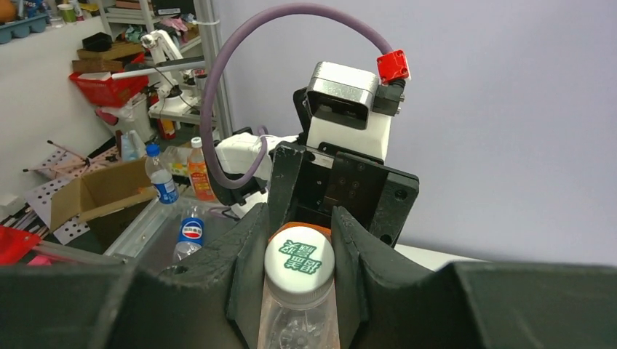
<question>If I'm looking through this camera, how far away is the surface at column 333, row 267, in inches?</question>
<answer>4.8 in.</answer>
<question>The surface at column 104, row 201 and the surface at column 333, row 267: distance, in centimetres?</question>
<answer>153.8 cm.</answer>
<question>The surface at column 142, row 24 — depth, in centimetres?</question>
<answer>234.6 cm.</answer>
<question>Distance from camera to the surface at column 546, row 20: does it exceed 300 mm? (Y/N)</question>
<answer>Y.</answer>
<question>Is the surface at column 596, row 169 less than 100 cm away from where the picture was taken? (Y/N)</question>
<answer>Y.</answer>
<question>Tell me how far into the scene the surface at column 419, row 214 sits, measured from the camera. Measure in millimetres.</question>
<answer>787 mm.</answer>
